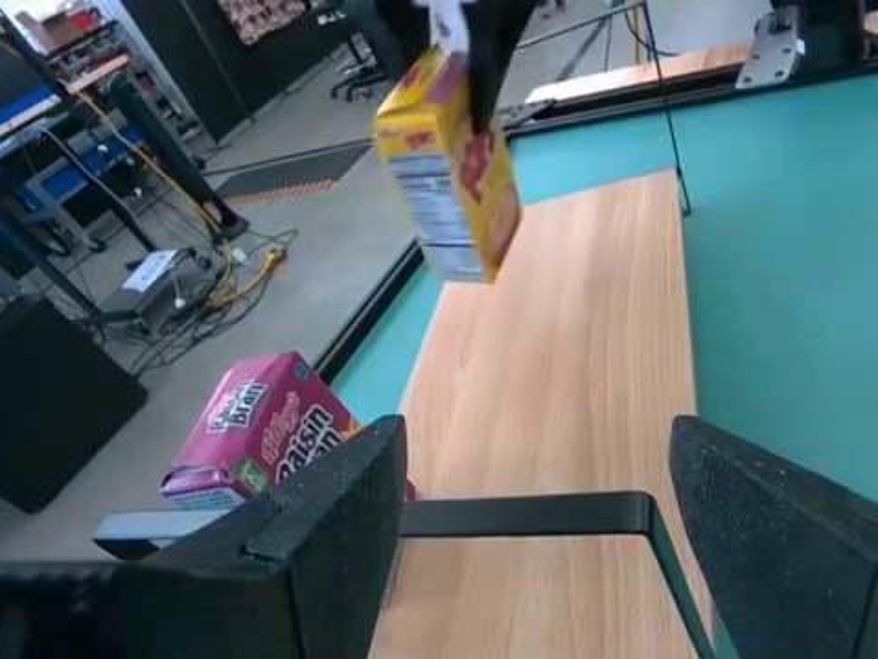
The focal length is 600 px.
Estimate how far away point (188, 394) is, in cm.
242.8
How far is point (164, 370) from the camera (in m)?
2.669
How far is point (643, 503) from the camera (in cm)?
13.9
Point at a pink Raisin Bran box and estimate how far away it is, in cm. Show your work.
Pixel: (278, 420)
Edges: (162, 484), (321, 381)
Span in pixels = sqrt((321 - 162)^2 + (484 - 381)^2) = 189 px
True span ≈ 8.0 cm
Distance from the camera = focal length * true span / span in pixels = 600 * 8.0 / 189 = 25.4 cm
